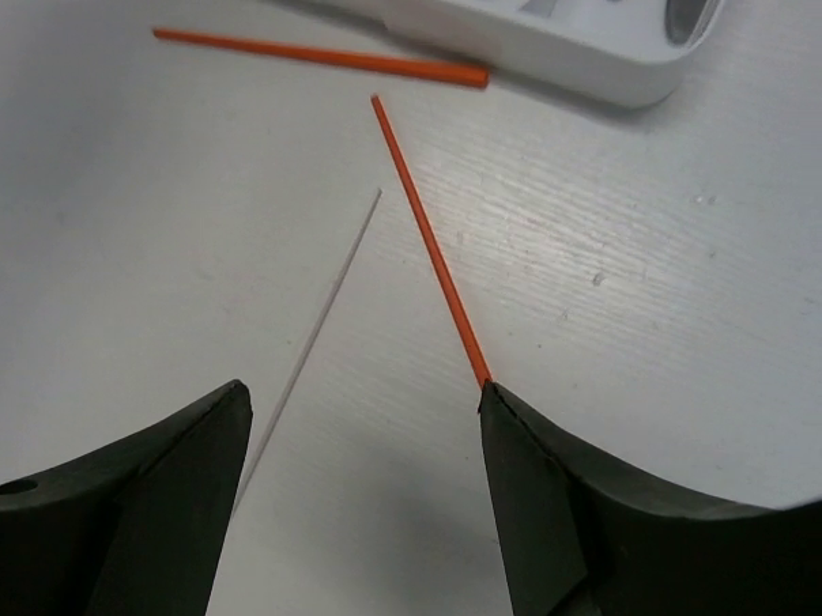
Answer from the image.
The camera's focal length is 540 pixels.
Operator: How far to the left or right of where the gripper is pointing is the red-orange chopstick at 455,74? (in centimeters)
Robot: Maybe 3.7 centimeters right.
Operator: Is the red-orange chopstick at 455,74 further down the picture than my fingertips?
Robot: No.
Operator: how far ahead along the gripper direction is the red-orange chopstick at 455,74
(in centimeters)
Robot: Roughly 17.0 centimeters.
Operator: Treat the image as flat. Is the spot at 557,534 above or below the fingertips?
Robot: In the image, the spot at 557,534 is below the fingertips.
